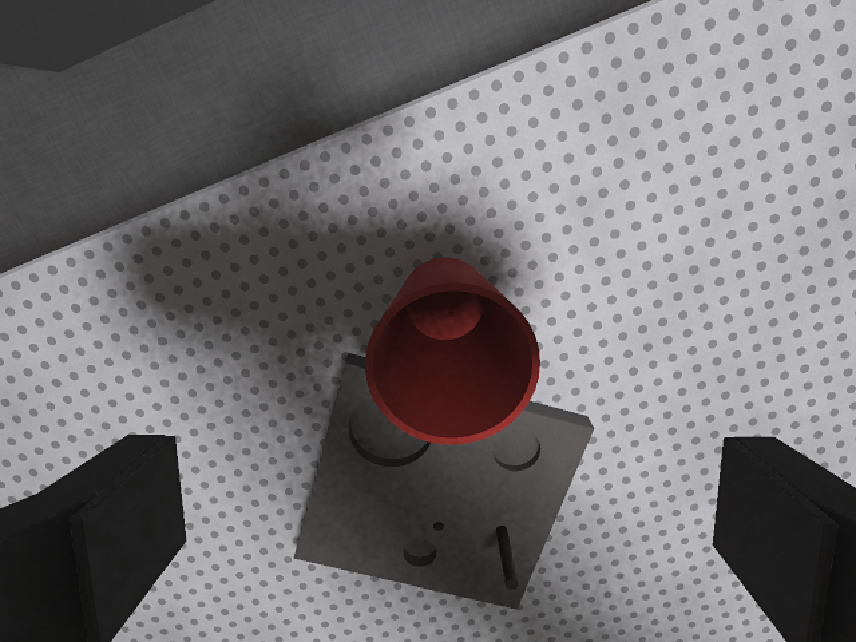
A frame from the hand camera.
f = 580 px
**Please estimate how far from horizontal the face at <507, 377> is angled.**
83 deg

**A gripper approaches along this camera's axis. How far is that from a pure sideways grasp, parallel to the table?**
72 deg

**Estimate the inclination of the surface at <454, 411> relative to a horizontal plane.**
83 deg

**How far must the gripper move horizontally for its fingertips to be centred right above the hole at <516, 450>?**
110 mm

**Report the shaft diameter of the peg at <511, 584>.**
6 mm

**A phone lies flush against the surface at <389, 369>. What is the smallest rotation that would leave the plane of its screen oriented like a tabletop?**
83 deg

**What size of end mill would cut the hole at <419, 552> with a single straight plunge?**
20 mm

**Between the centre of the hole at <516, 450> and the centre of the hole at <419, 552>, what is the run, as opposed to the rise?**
86 mm

